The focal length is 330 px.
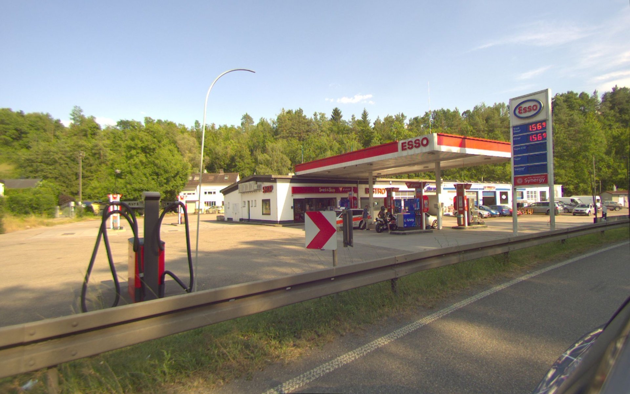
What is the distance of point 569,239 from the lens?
11205 mm

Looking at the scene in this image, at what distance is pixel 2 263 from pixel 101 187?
50.8 m

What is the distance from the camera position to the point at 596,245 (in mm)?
9646

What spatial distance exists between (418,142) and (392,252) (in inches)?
307

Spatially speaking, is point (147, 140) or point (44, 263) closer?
point (44, 263)

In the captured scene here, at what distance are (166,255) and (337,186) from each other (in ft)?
70.6

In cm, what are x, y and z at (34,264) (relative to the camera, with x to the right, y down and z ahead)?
(-961, 239, 1134)

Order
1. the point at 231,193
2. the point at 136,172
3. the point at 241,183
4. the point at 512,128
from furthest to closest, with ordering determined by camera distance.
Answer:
the point at 136,172 → the point at 231,193 → the point at 241,183 → the point at 512,128

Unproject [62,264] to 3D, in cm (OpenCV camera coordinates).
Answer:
(-866, 238, 1136)

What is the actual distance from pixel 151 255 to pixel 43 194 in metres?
56.6

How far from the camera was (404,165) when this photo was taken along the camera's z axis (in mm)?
25255

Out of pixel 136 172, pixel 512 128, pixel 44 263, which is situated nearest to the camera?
pixel 44 263

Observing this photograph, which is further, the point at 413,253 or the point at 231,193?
the point at 231,193

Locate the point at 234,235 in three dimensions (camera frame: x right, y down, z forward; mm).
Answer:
(-4793, 2571, 20516)

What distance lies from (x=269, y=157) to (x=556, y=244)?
71.7 meters

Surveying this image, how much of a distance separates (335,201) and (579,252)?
24.6 m

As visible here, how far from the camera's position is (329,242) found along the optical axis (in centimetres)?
1608

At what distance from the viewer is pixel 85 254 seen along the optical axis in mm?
13438

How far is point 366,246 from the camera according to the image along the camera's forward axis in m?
14.5

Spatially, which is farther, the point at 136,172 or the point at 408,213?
the point at 136,172

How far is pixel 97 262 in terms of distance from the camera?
11499mm

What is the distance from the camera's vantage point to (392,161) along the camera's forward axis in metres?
23.6

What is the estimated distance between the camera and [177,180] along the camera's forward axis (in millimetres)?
66997
